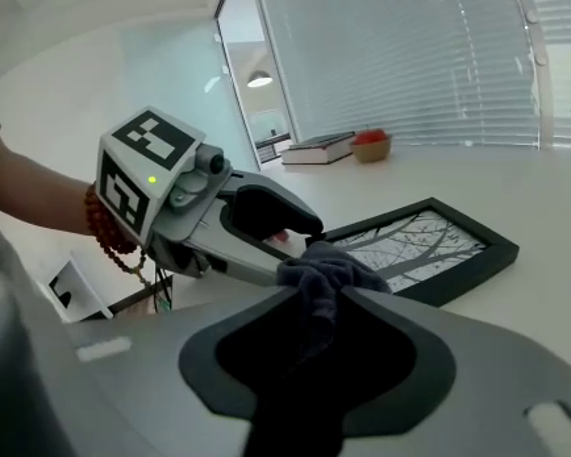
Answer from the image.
When you look at this photo, can you tell me which of the two, the point at (332, 62) or the point at (161, 77), is positioned farther away from the camera that took it? -> The point at (161, 77).
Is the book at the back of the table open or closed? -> The book is closed.
In this picture, how far from the camera is the point at (472, 285)? I need it in mm. -> 99mm.
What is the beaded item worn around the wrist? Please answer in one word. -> Bracelet
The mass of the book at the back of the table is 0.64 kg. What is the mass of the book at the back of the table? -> 0.64 kg
please estimate depth for the dark cloth at (322, 262)
I need it in mm. -> 119mm.
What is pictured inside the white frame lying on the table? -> The frame is black rather than white, and it holds a picture of tree branches.
